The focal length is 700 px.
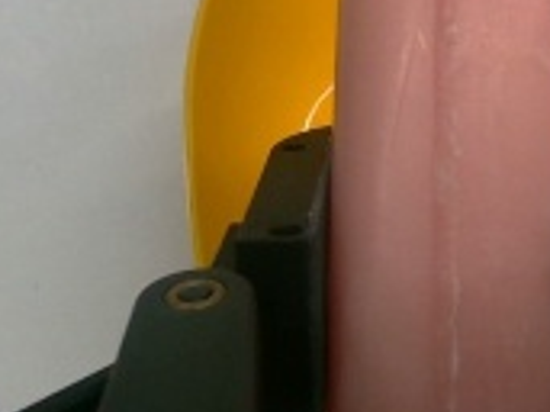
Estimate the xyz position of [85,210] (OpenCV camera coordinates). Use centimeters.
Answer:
(-4.1, 0.1, 16.5)

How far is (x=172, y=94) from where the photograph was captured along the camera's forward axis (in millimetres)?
169

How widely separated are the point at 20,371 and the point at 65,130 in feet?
0.176

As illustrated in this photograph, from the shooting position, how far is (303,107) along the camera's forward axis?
13.7cm

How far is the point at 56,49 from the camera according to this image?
174 millimetres

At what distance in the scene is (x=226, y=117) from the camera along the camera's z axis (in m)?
0.119

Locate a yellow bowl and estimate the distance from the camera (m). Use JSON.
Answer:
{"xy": [249, 59], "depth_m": 0.124}

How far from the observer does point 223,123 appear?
0.118m

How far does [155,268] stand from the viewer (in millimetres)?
161

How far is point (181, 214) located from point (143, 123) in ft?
0.076

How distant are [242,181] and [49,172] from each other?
0.064 m

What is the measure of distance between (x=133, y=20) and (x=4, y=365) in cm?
8.2

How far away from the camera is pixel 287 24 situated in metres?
0.129

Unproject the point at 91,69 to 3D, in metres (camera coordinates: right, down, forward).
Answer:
(-0.042, -0.032, 0.172)

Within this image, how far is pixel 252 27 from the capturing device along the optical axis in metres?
0.123
